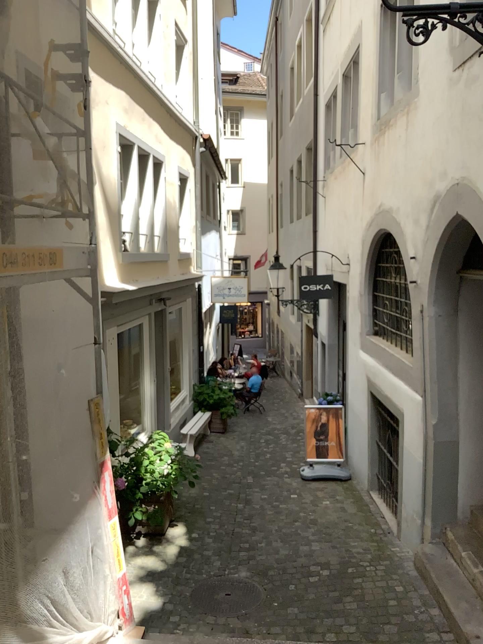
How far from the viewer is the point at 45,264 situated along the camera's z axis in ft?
9.46

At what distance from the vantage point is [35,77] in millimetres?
2801

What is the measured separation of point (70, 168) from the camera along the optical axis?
3219 mm

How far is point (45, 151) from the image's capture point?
2.89 m

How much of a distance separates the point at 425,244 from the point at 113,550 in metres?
3.67

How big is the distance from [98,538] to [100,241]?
6.96 ft

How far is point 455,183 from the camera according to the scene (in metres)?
4.29

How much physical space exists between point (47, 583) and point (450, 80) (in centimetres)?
450

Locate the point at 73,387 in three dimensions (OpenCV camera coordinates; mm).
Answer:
(-1086, 431, 3414)

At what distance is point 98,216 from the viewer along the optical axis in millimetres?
3887

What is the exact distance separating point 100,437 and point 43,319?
4.85 ft

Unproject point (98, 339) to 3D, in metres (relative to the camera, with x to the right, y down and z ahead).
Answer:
(-1.08, 0.15, 4.00)

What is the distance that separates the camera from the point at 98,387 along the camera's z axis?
4.02 m

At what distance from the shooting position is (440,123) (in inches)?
176

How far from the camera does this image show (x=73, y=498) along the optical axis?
11.1ft

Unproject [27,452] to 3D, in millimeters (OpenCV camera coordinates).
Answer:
(-1057, 653, 2623)
